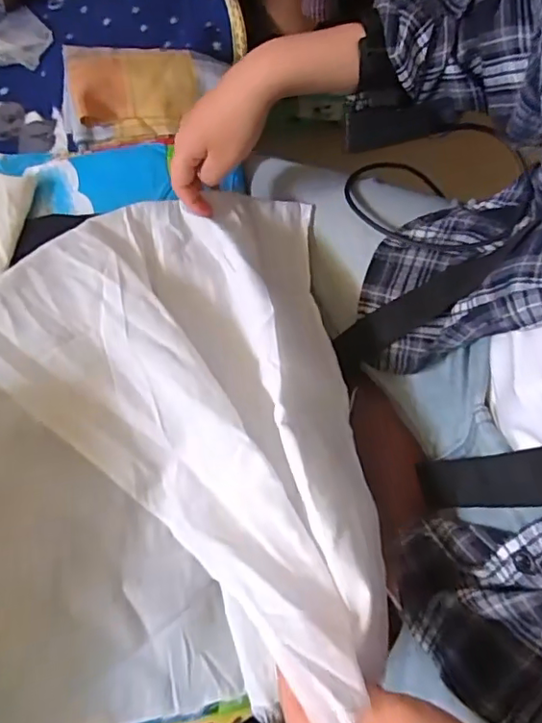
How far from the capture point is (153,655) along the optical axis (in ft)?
1.360

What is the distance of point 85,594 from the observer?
1.339ft

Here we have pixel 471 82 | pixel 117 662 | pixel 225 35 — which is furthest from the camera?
pixel 225 35

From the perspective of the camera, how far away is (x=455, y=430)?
0.425 metres

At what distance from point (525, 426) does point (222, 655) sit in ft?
0.815

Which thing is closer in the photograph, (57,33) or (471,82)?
(471,82)

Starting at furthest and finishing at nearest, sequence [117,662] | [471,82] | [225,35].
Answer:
[225,35] > [117,662] > [471,82]

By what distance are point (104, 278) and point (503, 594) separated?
1.139 feet

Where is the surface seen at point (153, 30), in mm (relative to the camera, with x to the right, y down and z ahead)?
(-138, -393, 606)

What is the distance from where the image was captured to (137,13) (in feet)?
1.982

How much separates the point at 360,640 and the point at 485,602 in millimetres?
89

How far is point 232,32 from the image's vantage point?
1.948ft

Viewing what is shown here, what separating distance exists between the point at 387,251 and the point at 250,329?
134mm

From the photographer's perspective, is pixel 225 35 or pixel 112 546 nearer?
pixel 112 546

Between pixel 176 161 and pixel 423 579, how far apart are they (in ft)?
1.220

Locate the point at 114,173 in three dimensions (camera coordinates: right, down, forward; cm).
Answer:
(-15.1, -18.9, 52.8)

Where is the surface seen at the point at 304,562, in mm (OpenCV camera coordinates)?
(21, 116, 369)

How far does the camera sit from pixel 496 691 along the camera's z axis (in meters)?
0.372

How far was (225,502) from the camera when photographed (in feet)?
1.330

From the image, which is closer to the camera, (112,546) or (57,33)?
(112,546)

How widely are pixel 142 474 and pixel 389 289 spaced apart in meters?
0.241

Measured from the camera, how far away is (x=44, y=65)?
23.59 inches

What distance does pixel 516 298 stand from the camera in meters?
0.336
